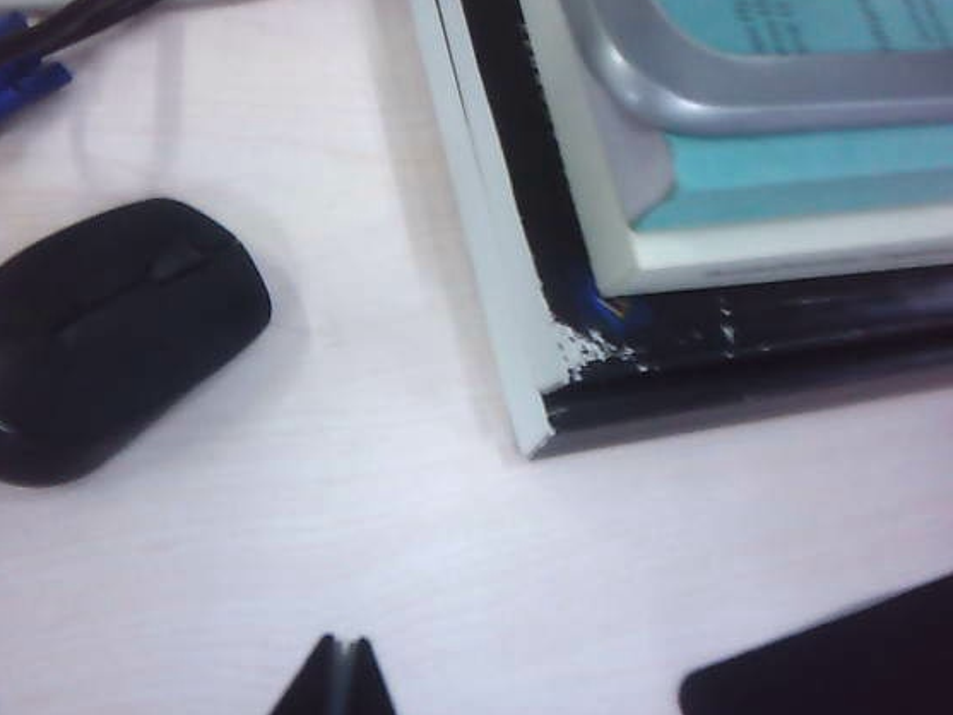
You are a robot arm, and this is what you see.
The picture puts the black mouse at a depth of 8 inches.
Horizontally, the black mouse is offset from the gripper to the left.
